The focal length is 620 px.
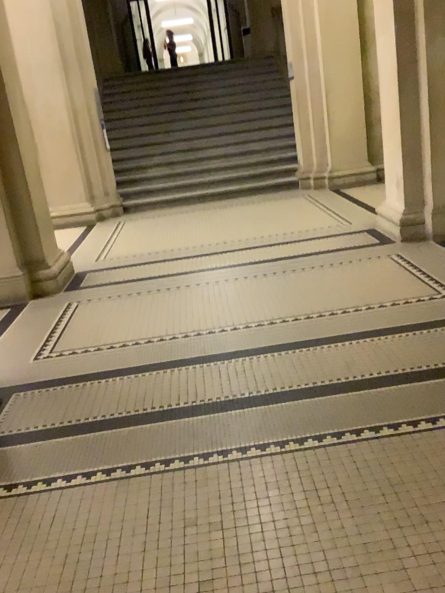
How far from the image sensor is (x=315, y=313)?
401 cm

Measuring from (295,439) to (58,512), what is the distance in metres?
0.97

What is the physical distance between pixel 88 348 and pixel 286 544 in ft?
7.30

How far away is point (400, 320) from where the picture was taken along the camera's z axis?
3.68 metres

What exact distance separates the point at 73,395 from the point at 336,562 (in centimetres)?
183

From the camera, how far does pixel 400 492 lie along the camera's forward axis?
86.0 inches

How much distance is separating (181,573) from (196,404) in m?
1.13

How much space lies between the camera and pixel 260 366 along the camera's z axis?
3344 mm

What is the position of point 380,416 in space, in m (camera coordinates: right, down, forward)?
(0.68, 0.52, 2.68)

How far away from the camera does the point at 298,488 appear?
2.28 metres

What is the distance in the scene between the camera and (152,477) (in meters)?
2.50

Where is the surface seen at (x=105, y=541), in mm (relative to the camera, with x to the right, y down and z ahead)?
(-398, 837, 2162)

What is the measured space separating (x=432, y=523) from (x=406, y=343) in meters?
1.45

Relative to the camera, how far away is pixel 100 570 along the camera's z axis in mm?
2022

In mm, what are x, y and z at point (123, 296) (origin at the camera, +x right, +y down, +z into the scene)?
(-784, 2, 4931)

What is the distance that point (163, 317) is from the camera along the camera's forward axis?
14.3 feet

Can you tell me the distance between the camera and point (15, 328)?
4.47 m
